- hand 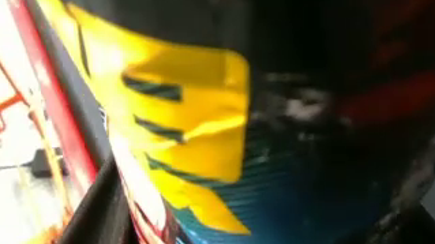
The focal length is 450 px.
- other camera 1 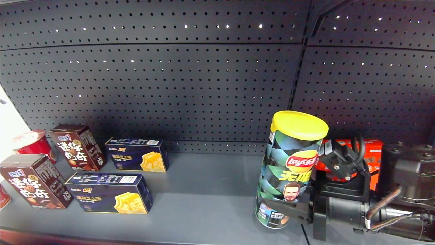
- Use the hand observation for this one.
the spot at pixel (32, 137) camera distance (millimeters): 1407
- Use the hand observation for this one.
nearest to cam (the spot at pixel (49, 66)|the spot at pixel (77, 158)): spot at pixel (77, 158)
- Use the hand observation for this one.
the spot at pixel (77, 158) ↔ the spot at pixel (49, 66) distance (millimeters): 99
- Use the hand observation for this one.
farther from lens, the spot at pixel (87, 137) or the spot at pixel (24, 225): spot at pixel (24, 225)
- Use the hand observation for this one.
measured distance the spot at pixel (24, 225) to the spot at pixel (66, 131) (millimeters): 1060
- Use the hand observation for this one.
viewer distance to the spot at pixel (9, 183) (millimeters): 1341
